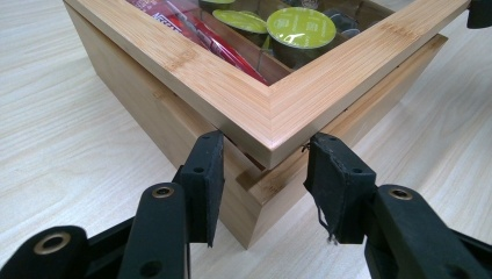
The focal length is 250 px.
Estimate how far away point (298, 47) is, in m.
0.179
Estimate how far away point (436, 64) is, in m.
0.322
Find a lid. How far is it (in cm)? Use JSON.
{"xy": [299, 26], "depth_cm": 18.9}
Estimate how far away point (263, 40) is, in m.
0.197
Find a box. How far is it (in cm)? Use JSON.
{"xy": [187, 95], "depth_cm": 10.7}
